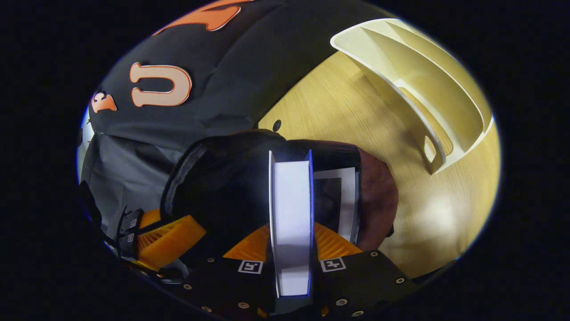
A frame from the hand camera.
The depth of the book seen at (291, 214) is 10.7 cm.
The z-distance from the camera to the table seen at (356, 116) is 29.1 cm.
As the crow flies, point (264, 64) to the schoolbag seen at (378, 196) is 49.8 cm.
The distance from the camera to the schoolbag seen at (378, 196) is 19.1 cm.
